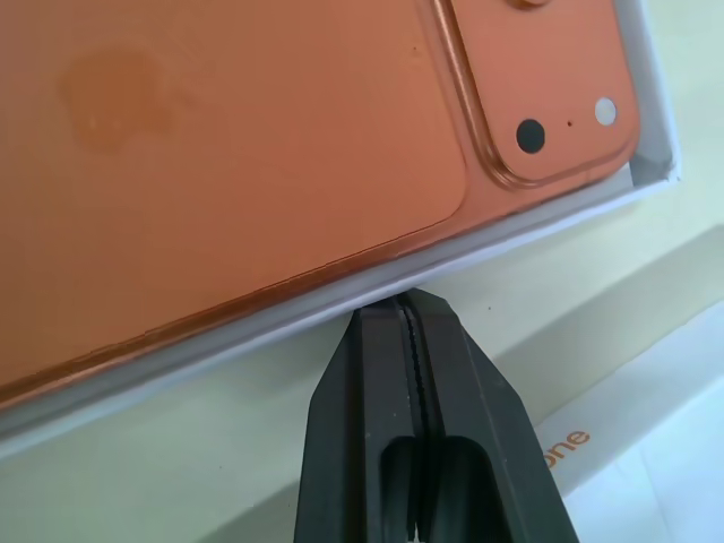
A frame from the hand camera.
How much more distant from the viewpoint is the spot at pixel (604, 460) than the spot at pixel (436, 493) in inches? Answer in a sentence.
From the viewpoint, the spot at pixel (604, 460) is farther than the spot at pixel (436, 493) by approximately 1.3 inches.
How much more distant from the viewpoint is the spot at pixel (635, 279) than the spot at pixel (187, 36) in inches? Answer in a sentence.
From the viewpoint, the spot at pixel (635, 279) is farther than the spot at pixel (187, 36) by approximately 2.1 inches.
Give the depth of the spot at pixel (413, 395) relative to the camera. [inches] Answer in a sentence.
The z-distance from the camera to the spot at pixel (413, 395) is 2.6 inches.
